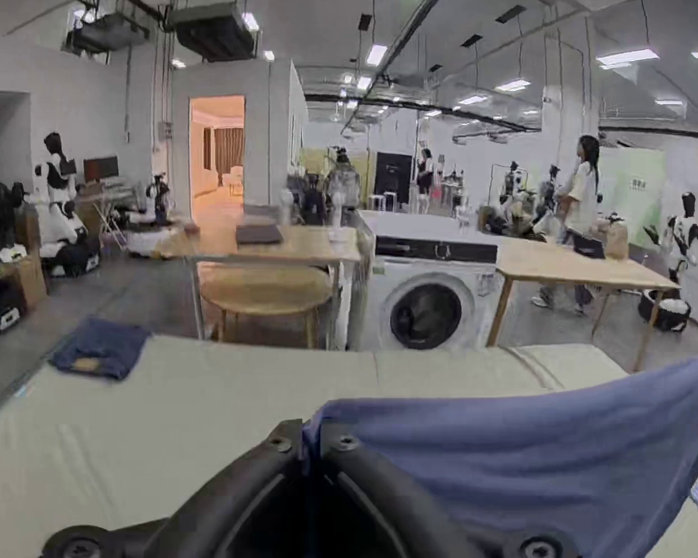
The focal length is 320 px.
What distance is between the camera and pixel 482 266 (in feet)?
4.489

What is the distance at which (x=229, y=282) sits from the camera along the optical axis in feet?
5.760

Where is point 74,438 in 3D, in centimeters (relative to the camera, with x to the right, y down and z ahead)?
(-57.8, 35.2, 45.6)

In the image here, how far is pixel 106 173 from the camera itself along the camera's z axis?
12.747ft

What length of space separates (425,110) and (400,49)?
2.073 m

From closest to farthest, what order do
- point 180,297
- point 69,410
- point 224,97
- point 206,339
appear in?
1. point 69,410
2. point 206,339
3. point 180,297
4. point 224,97

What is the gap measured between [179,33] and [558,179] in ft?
21.463

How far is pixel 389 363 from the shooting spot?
37.26 inches

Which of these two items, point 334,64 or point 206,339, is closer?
point 206,339

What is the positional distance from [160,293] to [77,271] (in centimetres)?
115.9

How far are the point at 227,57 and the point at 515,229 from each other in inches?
245.02

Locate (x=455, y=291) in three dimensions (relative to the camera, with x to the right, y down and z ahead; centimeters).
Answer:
(48.4, 5.5, 141.1)

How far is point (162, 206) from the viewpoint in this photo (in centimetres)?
315.5

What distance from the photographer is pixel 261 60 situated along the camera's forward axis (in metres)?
4.951

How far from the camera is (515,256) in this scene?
1619 mm

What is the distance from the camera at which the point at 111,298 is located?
2.272 metres

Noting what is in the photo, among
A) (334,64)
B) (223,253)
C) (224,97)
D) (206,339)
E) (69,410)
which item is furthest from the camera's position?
(334,64)

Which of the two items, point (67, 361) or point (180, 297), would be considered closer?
point (67, 361)

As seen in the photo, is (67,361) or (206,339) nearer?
(67,361)

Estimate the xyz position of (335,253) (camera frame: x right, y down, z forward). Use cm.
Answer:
(-6.0, -11.5, 141.5)

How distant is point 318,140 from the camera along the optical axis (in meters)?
7.454

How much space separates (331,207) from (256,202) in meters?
3.717

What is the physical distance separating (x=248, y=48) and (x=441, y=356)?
609.8 cm
